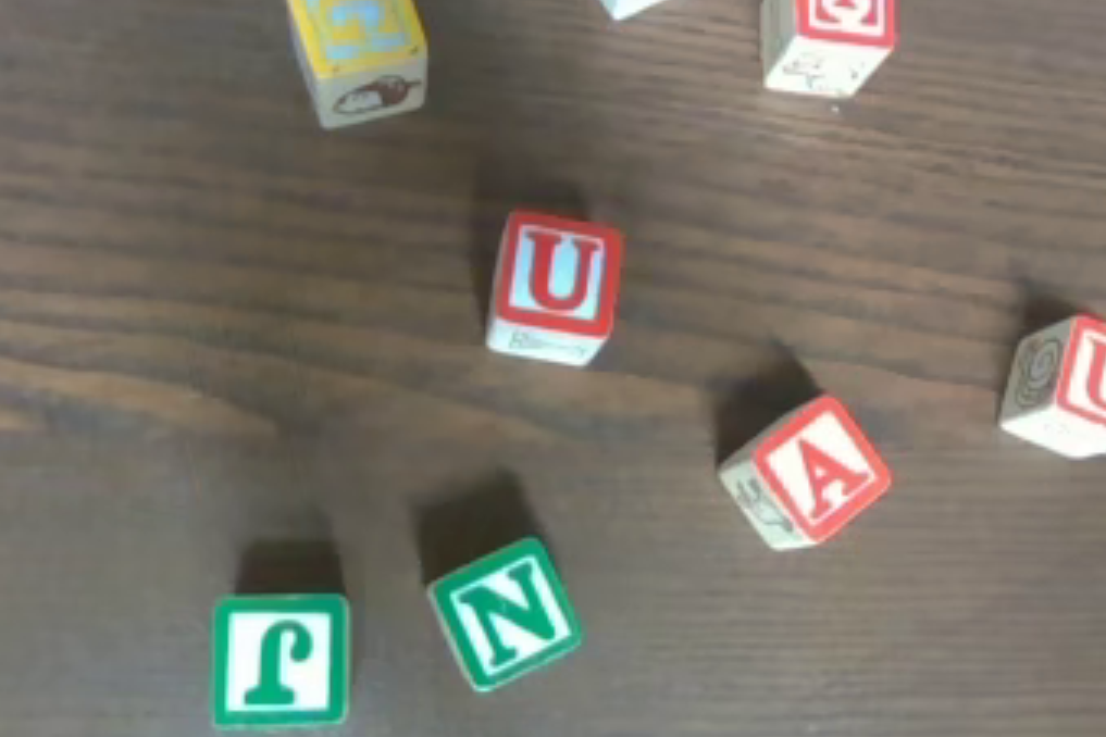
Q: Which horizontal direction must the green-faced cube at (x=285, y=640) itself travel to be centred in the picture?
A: Right
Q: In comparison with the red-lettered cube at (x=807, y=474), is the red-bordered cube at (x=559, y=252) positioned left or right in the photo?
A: Left
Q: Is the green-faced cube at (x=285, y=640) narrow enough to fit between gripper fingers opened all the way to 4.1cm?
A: Yes
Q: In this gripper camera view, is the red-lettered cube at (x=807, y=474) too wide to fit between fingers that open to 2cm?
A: Yes
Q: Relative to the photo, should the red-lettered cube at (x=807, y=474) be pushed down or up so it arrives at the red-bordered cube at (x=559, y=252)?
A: Up
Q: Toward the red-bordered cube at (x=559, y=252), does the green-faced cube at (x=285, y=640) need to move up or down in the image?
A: Up
